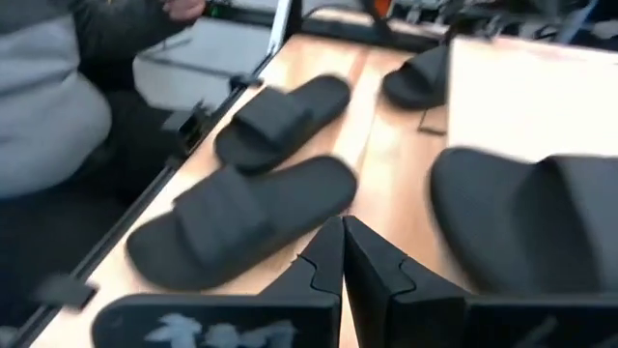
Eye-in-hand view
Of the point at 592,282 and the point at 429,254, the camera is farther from the point at 429,254.
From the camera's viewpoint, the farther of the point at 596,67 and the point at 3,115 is the point at 3,115.
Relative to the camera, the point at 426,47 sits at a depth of 0.636 metres.
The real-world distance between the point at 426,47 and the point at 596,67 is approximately 0.358 metres.
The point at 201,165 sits 0.410 metres from the camera.
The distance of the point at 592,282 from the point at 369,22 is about 0.672 metres.
